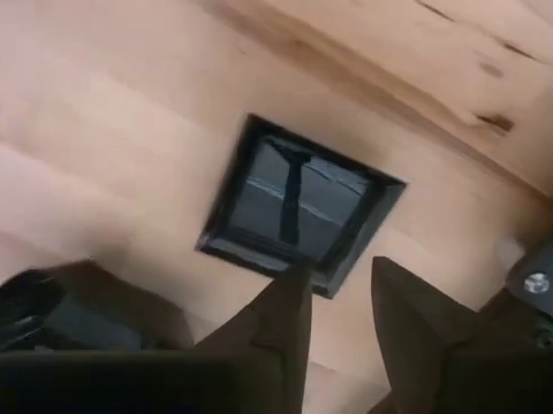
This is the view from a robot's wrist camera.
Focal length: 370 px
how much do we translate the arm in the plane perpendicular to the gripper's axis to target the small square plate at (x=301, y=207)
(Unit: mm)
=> In the plane perpendicular to the gripper's axis, the tool must move to align with the small square plate at (x=301, y=207) by 14 millimeters to the left and 0 millimeters up.
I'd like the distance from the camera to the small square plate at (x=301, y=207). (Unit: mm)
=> Relative to the camera, the small square plate at (x=301, y=207) sits at a depth of 158 millimeters.
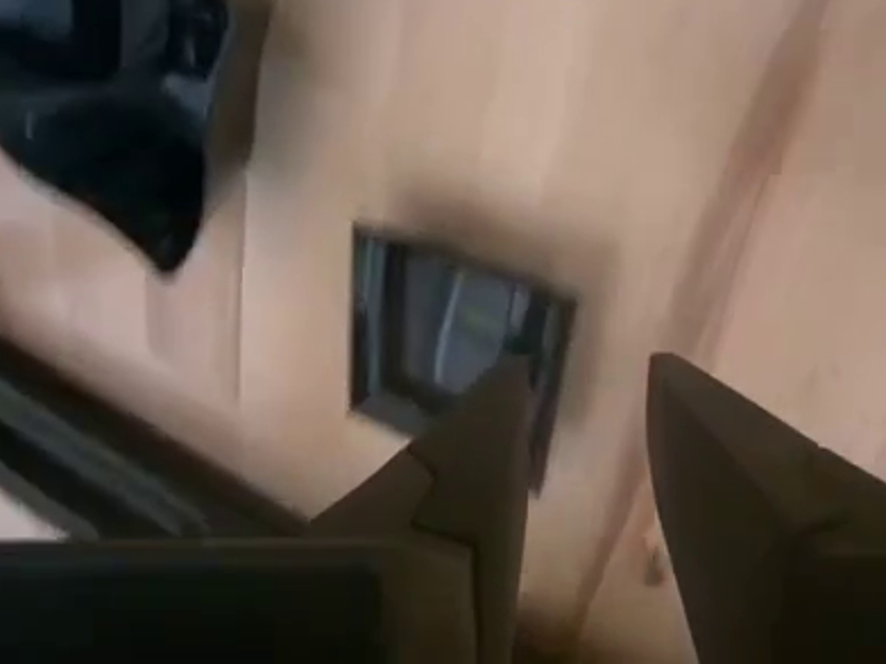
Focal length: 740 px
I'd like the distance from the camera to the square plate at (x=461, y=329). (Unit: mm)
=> Relative to the camera, the square plate at (x=461, y=329) sits at a depth of 196 millimeters.
